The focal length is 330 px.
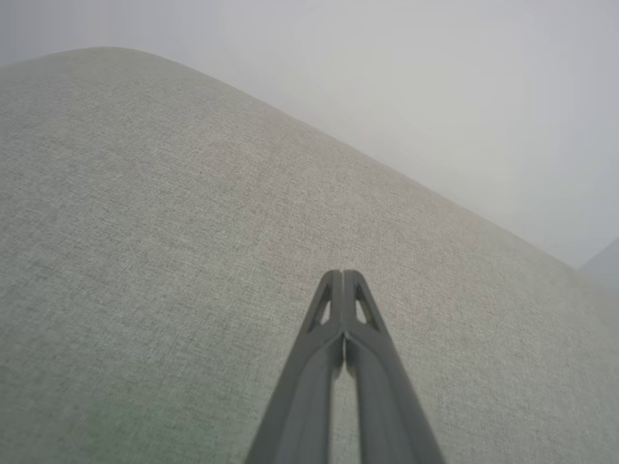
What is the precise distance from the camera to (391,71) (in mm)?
576

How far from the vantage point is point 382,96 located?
60.2 centimetres

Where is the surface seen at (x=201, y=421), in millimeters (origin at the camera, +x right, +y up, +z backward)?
(-51, -89, -157)

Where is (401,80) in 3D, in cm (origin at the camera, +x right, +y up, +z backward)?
(16.3, 26.7, -58.1)

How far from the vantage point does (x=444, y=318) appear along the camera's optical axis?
253 millimetres

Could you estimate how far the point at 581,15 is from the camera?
18.38 inches

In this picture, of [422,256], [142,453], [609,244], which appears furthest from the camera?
[609,244]

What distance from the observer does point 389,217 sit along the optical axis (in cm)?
33.1

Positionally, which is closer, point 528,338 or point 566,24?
point 528,338

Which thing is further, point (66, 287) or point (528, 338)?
point (528, 338)

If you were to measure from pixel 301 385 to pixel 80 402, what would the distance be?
0.442 feet

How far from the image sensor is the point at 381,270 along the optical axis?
0.265 meters

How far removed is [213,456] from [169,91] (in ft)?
1.134

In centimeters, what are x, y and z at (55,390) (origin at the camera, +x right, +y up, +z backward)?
(-10.9, -6.8, -14.8)

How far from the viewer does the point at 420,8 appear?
1.690ft

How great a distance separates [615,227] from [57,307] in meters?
0.933

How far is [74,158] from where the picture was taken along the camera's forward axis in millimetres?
245

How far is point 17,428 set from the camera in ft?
0.447

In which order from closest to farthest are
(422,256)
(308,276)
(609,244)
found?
(308,276) < (422,256) < (609,244)

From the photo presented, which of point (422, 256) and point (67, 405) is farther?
point (422, 256)

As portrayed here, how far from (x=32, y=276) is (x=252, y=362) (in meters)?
0.118

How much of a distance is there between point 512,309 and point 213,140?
32.4cm

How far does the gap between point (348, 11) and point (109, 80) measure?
0.381 m
